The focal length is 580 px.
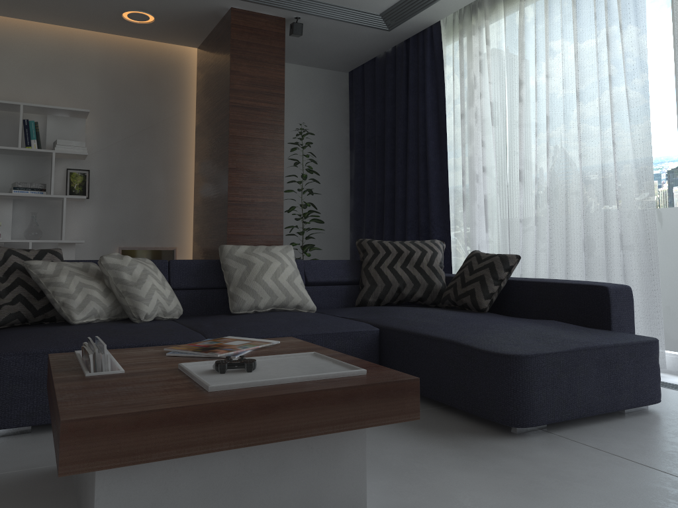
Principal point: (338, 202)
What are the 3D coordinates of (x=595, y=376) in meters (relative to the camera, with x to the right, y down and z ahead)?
(0.98, 0.67, 2.23)

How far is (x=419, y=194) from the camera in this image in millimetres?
4988

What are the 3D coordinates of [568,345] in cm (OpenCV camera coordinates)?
(88, 55, 224)

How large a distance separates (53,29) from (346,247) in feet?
11.0

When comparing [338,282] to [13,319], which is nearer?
[13,319]

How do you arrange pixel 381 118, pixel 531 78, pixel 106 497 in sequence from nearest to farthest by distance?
1. pixel 106 497
2. pixel 531 78
3. pixel 381 118

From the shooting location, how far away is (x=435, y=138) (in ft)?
16.0

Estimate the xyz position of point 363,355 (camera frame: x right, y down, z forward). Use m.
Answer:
(0.12, 0.71, 2.71)

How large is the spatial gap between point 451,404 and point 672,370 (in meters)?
1.57

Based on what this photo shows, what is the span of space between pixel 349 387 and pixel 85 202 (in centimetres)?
431

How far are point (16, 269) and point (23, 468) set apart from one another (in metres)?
1.19

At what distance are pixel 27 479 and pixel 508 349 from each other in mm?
1613

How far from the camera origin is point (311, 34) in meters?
5.12

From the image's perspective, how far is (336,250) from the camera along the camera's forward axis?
5979mm

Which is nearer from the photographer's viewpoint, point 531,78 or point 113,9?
point 531,78

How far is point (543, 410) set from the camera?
209cm

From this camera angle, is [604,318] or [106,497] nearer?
[106,497]

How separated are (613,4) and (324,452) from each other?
10.4ft

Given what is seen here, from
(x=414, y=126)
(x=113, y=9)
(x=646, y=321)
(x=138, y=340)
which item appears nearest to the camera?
(x=138, y=340)

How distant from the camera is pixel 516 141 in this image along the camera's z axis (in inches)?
163

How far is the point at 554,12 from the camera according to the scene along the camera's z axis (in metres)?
3.87

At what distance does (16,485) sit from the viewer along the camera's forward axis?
1.63 meters

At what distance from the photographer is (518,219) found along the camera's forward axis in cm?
411
